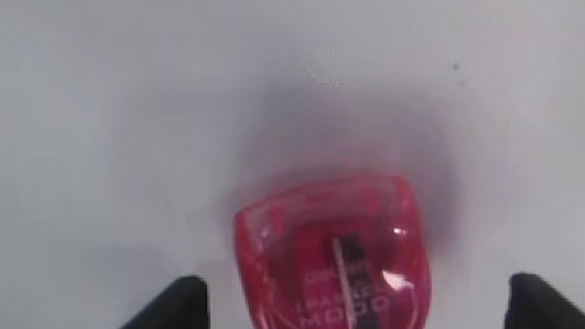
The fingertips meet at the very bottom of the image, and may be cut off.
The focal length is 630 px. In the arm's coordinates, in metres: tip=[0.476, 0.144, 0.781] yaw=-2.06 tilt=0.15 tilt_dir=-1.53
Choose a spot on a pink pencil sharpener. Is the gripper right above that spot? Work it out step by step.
Pink pencil sharpener: pixel (330, 291)
Where the gripper would land: (359, 318)
Offset right in the image ≈ -0.006 m
Offset up in the image ≈ 0.006 m
Image right, in the arm's axes = (cos(yaw), sin(yaw)) = (cos(-2.06), sin(-2.06)) = (-0.470, -0.883)
Image up, in the arm's axes = (-sin(yaw), cos(yaw)) = (0.883, -0.470)
Move = offset right × image right + offset up × image up = -0.006 × (-0.470, -0.883) + 0.006 × (0.883, -0.470) = (0.008, 0.002) m
Goal = tip + move = (0.476, 0.144) + (0.008, 0.002) = (0.484, 0.146) m
Distance to move = √(0.008² + 0.002²) = 0.008 m
Lined up (within 0.02 m)? 0.008 < 0.02, so yes
